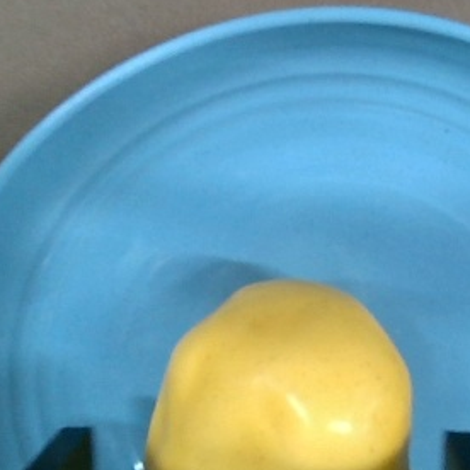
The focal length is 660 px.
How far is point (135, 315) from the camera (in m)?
0.17
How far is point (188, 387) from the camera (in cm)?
13.8
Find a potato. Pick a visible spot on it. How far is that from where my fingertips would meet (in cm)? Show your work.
Where the fingertips would meet: pixel (274, 452), depth ~ 16.4 cm
Potato: pixel (280, 457), depth ~ 12.9 cm
Ahead = object depth - fingertip depth = 12.9 - 16.4 = -3.5 cm
Right of the fingertips ~ 0.3 cm
Down from the fingertips ~ -1.2 cm
Total distance = sqrt(ahead**2 + right**2 + down**2) = sqrt((-3.5)**2 + 0.3**2 + (-1.2)**2) = 3.7 cm
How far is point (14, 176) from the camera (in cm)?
14.0
